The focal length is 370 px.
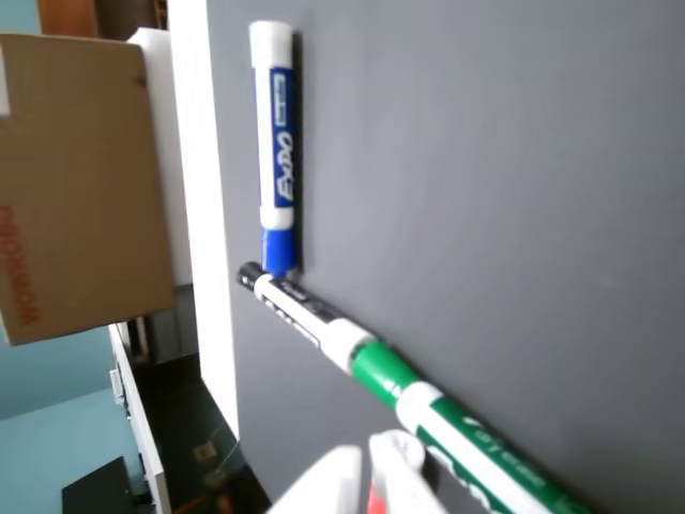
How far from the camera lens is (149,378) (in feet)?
7.684

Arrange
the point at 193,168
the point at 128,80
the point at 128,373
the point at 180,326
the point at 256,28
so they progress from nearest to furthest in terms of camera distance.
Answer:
the point at 256,28, the point at 193,168, the point at 128,80, the point at 128,373, the point at 180,326

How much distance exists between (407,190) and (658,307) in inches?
2.85

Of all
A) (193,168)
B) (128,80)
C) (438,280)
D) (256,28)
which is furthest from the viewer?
(128,80)

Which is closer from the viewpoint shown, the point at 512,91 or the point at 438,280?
the point at 512,91

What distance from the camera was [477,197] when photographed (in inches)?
4.00

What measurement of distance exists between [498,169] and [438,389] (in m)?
0.075

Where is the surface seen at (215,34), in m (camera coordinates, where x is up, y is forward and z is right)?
(0.143, 0.233, -0.078)

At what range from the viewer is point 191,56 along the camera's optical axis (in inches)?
11.15

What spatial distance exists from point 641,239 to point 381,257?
0.263 feet

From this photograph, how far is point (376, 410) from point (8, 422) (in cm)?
282.7

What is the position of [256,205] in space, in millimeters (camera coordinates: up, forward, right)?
(35, 230, -52)

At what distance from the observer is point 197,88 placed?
0.285 metres

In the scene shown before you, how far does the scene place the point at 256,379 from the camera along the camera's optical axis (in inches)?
11.64

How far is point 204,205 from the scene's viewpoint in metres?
0.327

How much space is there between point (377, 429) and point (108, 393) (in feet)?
9.120

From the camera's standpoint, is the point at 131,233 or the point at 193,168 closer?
the point at 193,168

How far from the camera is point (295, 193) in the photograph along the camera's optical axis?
0.186m

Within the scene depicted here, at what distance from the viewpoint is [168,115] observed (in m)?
0.537

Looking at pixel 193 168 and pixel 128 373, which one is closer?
pixel 193 168

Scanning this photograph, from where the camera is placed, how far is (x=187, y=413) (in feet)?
7.023

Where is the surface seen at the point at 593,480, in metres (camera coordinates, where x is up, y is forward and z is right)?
(-0.053, 0.089, 0.061)

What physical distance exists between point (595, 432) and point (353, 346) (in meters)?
0.080
